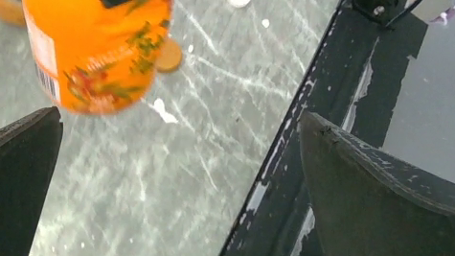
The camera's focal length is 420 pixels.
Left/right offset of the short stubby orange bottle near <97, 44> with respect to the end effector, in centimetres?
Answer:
3.4 centimetres left, roughly.
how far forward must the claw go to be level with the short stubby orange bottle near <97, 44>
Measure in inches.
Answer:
1.3 inches from the fingertips.
